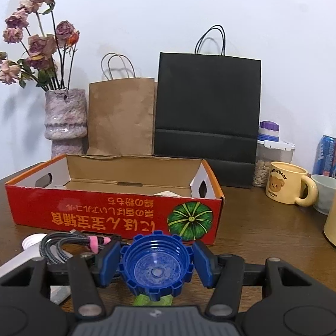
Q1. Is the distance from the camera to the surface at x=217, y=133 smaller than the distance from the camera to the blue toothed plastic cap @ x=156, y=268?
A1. Nope

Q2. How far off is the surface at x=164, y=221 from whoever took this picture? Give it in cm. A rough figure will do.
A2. 28 cm

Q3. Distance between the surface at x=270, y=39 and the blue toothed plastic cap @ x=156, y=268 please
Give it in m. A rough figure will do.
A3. 0.69 m

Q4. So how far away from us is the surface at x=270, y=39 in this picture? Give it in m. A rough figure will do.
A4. 0.53 m

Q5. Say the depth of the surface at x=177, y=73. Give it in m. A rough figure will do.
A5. 0.51 m

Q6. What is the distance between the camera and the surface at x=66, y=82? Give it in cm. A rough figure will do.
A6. 65 cm

